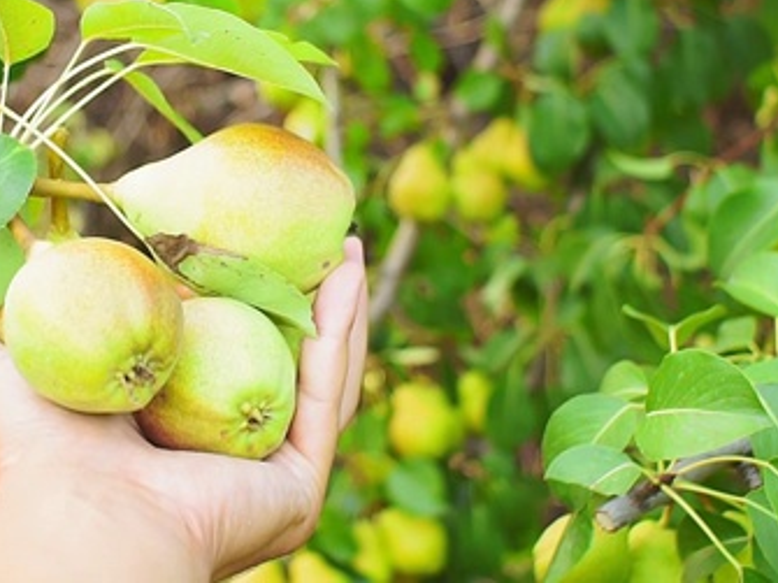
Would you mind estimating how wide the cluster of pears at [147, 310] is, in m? The width across the cluster of pears at [147, 310] works out to 0.118 meters.
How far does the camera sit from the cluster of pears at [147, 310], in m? The depth of the cluster of pears at [147, 310] is 0.674 meters.
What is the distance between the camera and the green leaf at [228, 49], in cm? Looking through the camera, the green leaf at [228, 49] is about 69.8 centimeters away.
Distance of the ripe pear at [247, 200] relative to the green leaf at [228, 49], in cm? The green leaf at [228, 49] and the ripe pear at [247, 200] sit about 5.3 centimeters from each other.
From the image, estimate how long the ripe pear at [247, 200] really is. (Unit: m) The real-world length of the ripe pear at [247, 200] comes to approximately 0.083 meters.
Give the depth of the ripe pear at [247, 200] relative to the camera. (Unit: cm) The ripe pear at [247, 200] has a depth from the camera of 71.7 centimeters.
